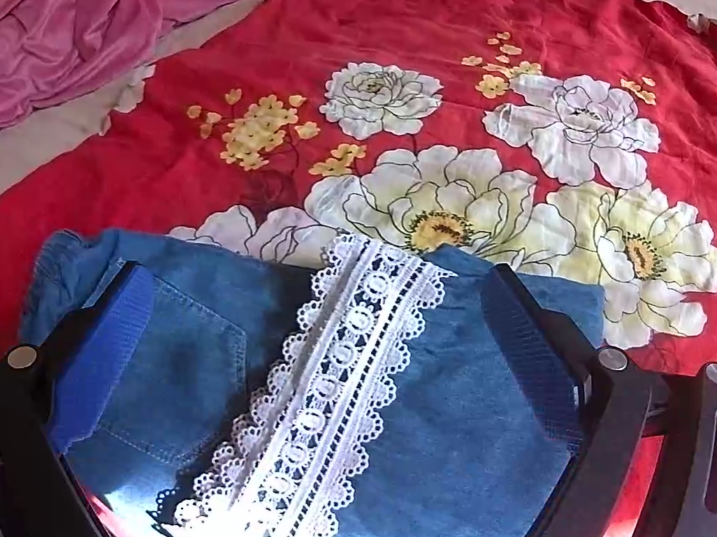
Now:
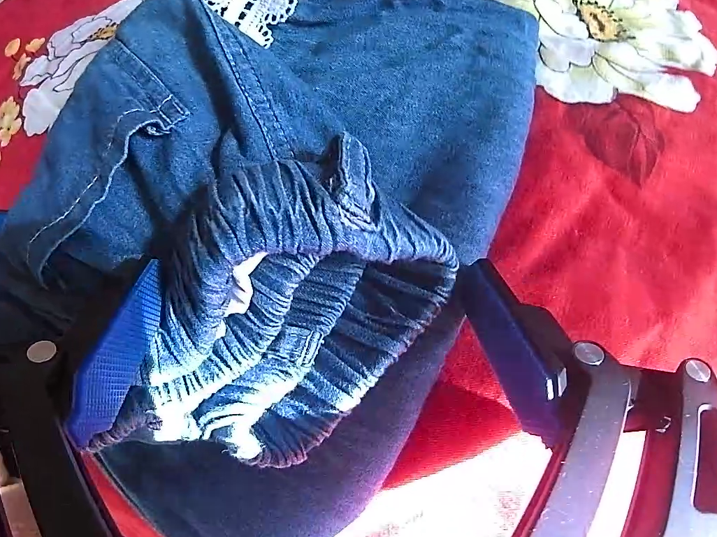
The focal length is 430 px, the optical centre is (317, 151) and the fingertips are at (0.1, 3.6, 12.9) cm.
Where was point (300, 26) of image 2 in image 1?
[447, 317]
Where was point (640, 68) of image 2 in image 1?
[668, 301]
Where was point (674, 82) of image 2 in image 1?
[691, 310]
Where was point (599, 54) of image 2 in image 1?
[642, 299]
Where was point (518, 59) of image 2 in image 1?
[594, 334]
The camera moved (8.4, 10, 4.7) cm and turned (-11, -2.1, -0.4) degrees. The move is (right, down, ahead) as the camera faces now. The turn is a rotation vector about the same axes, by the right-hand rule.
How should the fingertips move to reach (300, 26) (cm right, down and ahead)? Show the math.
Match in image 1: (447, 317)
Lens distortion: too large to triangulate
Estimated depth ≈ 17.2 cm
Right of the camera = (x - centre x) × depth / focal length = (300 - 317) × 17.2 / 430 = -0.7 cm
Down from the camera = (y - centre y) × depth / focal length = (26 - 151) × 17.2 / 430 = -5.0 cm
From the fingertips = (right, down, depth) - fingertips = (-0.7, -5.0, 17.2) - (0.1, 3.6, 12.9) = (-0.8, -8.6, 4.3) cm
Would the fingertips close on that exact spot? no
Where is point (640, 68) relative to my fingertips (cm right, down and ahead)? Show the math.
Match in image 1: (668, 301)
Lens distortion: too large to triangulate
Estimated depth ≈ 15.6 cm
Right of the camera ≈ 15.1 cm
Down from the camera ≈ -3.9 cm
From the fingertips = (right, down, depth) - fingertips = (15.1, -3.9, 15.6) - (0.1, 3.6, 12.9) = (15.0, -7.5, 2.7) cm
Would the fingertips close on that exact spot? no
